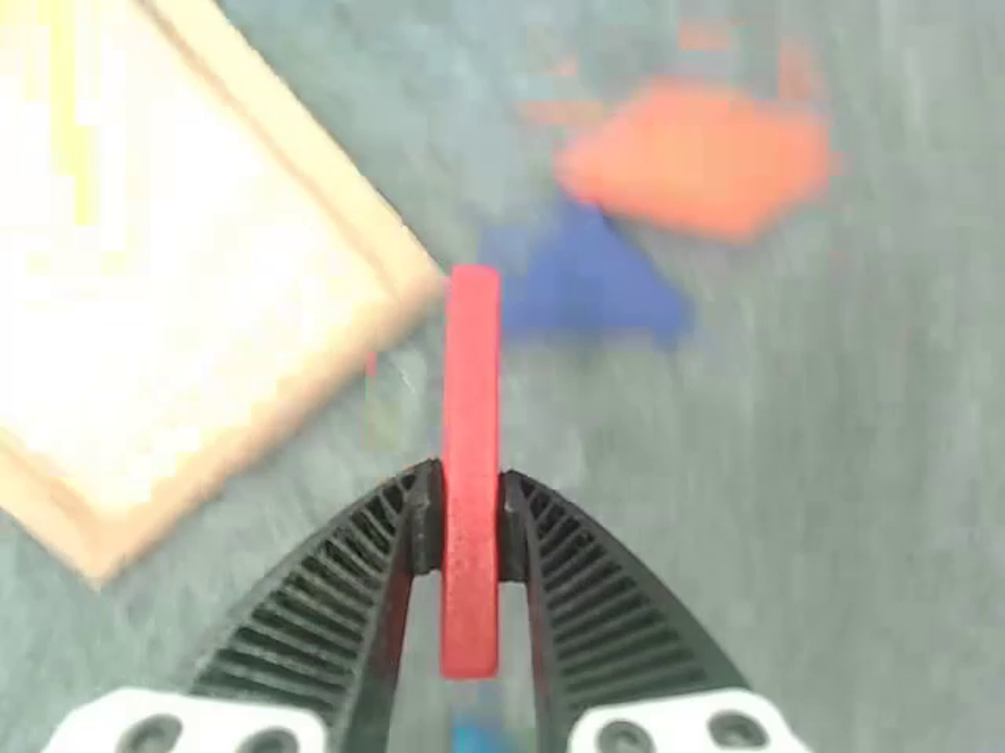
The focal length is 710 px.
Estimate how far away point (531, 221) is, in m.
0.184
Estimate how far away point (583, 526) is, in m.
0.112
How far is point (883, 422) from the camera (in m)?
0.216
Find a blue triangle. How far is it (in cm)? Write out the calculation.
Location: (588, 283)
Endpoints: (593, 336), (600, 212)
Span in pixels = sqrt((600 - 593)^2 + (336 - 212)^2) = 124 px
True span: about 3.3 cm
Depth = focal length * true span / span in pixels = 710 * 3.3 / 124 = 18.9 cm
